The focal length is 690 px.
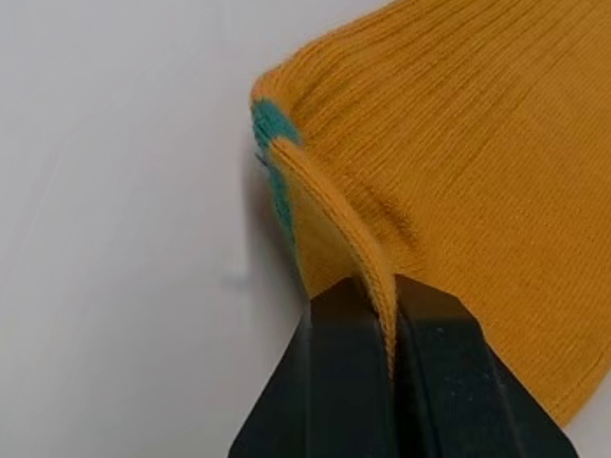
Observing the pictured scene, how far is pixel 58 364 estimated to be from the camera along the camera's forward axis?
0.10 meters

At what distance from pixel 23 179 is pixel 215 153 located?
3.1cm

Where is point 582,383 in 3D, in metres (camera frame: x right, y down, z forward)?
(0.049, 0.028, 0.121)

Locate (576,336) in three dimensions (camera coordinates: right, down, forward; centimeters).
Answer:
(5.0, 2.0, 12.5)

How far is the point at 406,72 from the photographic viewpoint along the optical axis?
138mm

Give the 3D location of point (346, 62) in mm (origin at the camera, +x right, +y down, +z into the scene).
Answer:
(8, -32, 131)

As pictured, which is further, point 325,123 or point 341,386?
point 325,123

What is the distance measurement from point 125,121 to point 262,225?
0.096ft

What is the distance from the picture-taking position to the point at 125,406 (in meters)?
0.10

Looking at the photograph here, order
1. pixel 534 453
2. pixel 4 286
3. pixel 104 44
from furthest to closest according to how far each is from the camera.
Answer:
pixel 104 44
pixel 4 286
pixel 534 453

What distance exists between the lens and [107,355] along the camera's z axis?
102 mm

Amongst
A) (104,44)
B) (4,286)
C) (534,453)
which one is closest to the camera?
(534,453)

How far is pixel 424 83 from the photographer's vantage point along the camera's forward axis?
0.14 m

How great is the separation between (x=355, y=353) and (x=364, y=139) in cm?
6.3

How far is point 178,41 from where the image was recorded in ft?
0.41

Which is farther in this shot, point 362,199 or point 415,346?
point 362,199

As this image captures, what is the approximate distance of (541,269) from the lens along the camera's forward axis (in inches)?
5.06

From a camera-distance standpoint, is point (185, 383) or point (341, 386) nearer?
point (341, 386)

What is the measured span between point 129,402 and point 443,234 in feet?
0.20

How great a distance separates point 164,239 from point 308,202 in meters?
0.03

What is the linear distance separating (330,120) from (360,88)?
0.01 metres

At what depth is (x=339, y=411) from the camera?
0.06 m

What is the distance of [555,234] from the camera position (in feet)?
0.44
